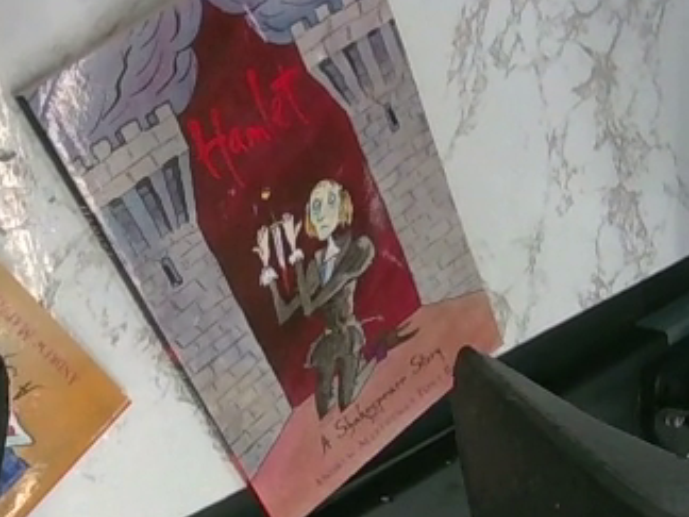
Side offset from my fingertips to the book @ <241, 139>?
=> 0.3 centimeters to the right
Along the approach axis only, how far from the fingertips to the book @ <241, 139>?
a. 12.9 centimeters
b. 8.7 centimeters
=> a. 12.9 centimeters
